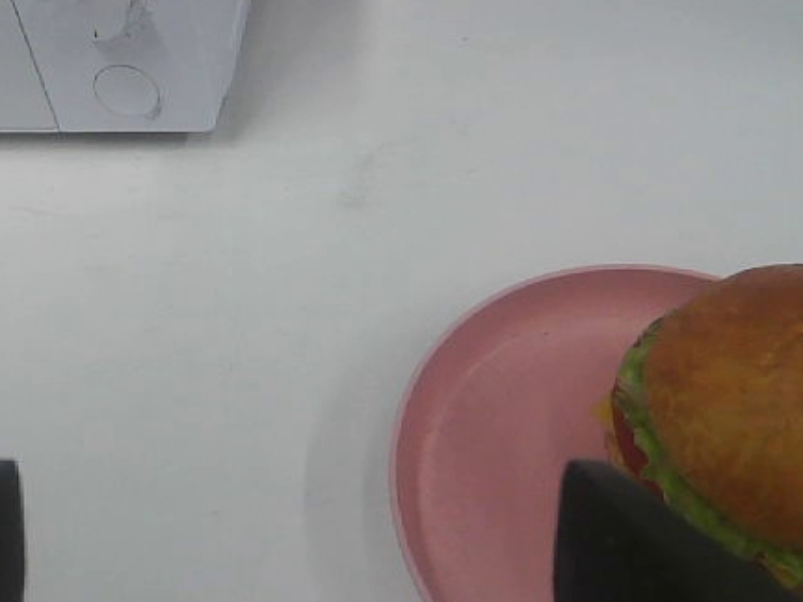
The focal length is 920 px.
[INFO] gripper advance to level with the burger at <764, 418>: 5.3 inches
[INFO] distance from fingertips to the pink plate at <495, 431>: 11.2 inches
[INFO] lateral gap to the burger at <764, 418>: Right 5.5 inches
